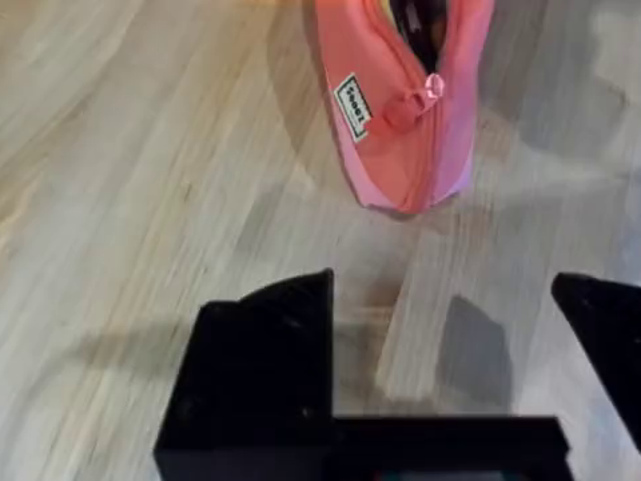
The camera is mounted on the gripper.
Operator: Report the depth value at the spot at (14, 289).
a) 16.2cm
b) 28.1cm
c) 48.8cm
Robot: b)
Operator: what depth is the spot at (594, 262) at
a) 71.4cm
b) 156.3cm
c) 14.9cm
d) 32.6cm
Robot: d)
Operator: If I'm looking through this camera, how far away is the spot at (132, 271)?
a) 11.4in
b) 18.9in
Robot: a)
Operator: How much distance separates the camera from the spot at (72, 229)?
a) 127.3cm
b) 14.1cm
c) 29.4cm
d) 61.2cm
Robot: c)
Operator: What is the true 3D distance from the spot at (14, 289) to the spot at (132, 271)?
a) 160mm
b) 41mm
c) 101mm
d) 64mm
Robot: d)
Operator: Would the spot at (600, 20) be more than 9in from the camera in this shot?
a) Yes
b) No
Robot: a)
